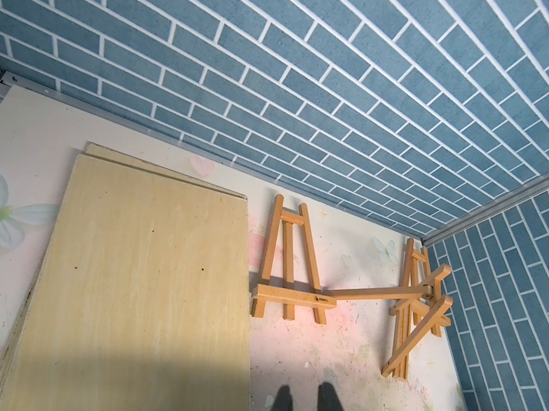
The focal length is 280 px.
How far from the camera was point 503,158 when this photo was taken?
0.680m

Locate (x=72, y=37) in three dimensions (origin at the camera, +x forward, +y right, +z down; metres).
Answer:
(0.515, -0.322, -0.252)

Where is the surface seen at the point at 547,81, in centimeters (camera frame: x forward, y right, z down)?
(50.6, 53.1, -22.5)

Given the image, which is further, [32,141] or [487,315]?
[487,315]

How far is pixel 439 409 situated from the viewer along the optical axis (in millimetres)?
663

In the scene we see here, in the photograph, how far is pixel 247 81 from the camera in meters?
0.554

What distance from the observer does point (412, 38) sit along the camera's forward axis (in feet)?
1.536

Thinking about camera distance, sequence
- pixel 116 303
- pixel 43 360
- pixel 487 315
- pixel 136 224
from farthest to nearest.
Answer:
pixel 487 315 → pixel 136 224 → pixel 116 303 → pixel 43 360

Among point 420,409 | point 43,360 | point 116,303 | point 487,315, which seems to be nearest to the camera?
point 43,360

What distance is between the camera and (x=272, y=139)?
66.5 cm

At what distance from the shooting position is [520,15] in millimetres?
425

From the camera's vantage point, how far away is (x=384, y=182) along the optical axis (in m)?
0.776

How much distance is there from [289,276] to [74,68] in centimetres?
53.8

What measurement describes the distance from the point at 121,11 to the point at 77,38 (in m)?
0.096

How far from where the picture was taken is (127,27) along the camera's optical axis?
49.5cm

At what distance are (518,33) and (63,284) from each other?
0.791 metres

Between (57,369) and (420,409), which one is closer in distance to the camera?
(57,369)

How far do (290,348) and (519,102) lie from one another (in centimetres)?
66.9

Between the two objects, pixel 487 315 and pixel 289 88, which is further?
pixel 487 315

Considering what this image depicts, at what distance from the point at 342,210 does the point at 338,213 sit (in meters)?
0.021

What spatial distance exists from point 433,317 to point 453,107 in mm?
407

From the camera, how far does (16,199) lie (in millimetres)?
461

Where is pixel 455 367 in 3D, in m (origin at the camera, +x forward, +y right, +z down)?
(0.828, 0.598, 0.500)
